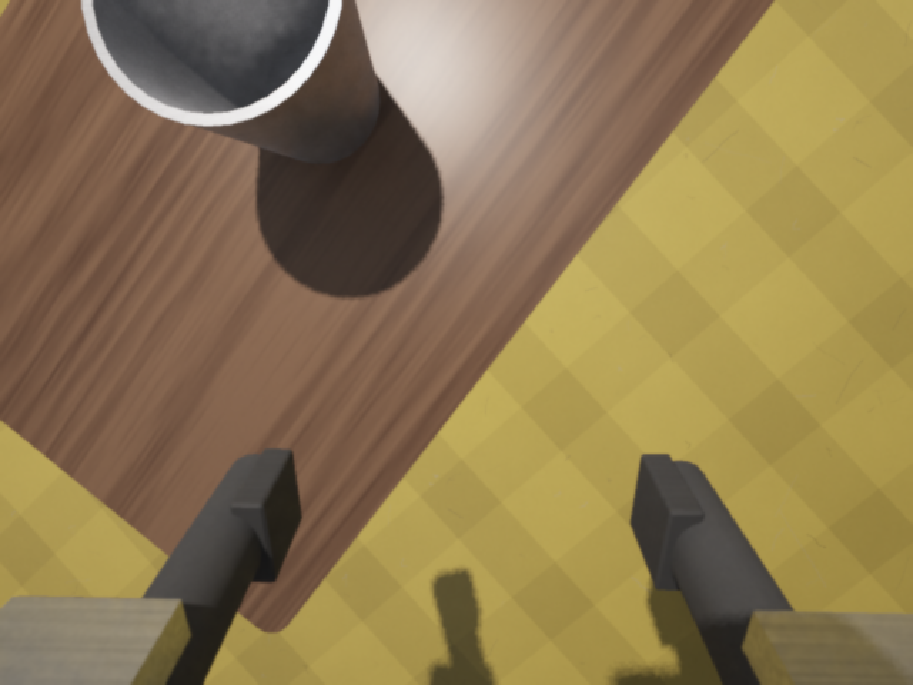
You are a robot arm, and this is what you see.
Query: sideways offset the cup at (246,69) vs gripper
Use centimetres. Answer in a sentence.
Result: The left/right displacement of the cup at (246,69) relative to the tool tip is 8.8cm left.
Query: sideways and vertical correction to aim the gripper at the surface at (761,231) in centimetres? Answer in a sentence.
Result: In the plane normal to the approach direction, the tool must move to align with the surface at (761,231) by 11.6cm right and 2.7cm up.
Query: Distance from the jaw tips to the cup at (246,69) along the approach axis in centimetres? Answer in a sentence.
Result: The cup at (246,69) lies ahead of the gripper tips, along the gripper axis, by 14.5cm.
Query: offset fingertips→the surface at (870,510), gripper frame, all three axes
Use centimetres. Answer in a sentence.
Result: The move that takes the tool tip to the surface at (870,510), in its own frame, is 16.3cm right, 7.7cm down and 8.7cm forward.
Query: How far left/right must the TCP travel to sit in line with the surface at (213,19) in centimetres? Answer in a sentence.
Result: The left-right offset of the surface at (213,19) with respect to the end effector is 9.0cm left.
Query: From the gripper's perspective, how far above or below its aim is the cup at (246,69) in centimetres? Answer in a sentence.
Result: In the gripper frame, the vertical correction needed to align with the cup at (246,69) is 8.6cm up.
